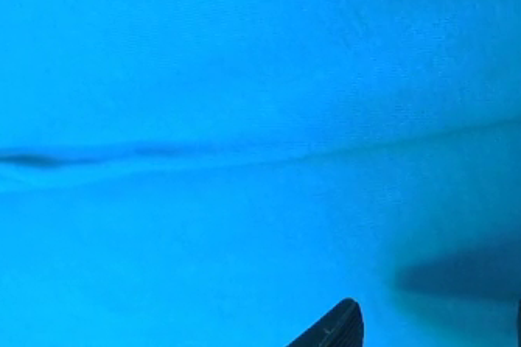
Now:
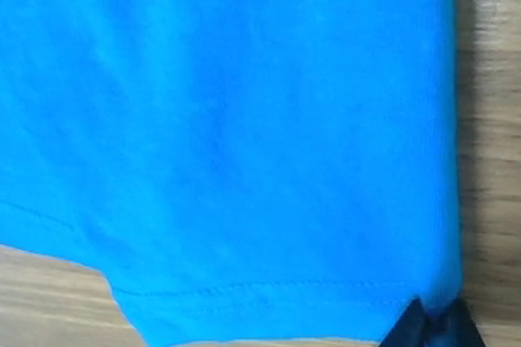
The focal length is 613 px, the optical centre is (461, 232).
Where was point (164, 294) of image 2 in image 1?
out of view
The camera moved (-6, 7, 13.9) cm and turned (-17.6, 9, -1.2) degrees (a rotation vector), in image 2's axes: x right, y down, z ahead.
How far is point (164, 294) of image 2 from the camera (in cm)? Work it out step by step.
In image 1: out of view, so can't triangulate
Depth by eye: about 16.1 cm
